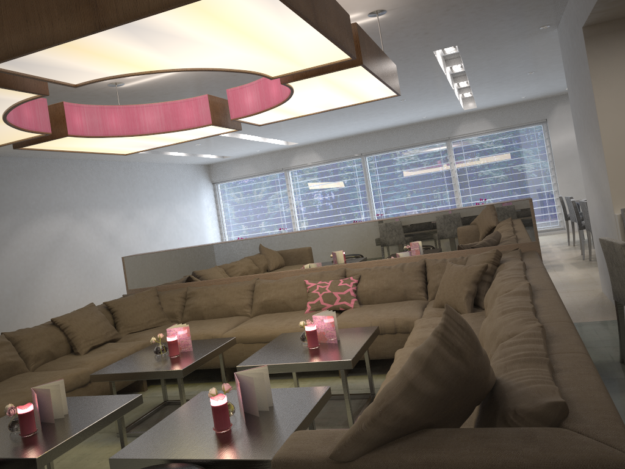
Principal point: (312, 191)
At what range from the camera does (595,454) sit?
1.09 metres

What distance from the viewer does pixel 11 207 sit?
23.6ft

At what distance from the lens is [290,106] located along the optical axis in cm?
369

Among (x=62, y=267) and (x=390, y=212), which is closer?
(x=62, y=267)

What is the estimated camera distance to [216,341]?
11.9 feet

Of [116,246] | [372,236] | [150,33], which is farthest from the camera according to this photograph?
[116,246]

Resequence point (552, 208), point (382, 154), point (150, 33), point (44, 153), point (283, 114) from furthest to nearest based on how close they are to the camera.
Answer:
point (382, 154)
point (552, 208)
point (44, 153)
point (283, 114)
point (150, 33)

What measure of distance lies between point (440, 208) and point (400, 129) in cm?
178

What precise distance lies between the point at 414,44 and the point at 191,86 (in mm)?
2098

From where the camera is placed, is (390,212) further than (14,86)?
Yes

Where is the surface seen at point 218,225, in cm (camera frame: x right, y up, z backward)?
(-214, -76, -1224)

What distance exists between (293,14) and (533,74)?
6207mm

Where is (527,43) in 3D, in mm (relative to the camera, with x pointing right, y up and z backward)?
(2177, 1510, -5475)

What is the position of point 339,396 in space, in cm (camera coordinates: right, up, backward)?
(16, -126, -334)

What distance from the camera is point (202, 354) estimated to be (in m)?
3.33

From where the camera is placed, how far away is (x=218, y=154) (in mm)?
10667

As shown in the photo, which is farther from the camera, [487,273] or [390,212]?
[390,212]

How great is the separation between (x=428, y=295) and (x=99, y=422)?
7.92 ft

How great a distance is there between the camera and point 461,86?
830 cm

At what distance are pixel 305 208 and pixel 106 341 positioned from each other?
7.70 m

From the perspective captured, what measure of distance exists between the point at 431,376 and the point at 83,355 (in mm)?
3385

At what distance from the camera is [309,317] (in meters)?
3.98

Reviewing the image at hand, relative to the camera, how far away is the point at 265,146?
10.5 m
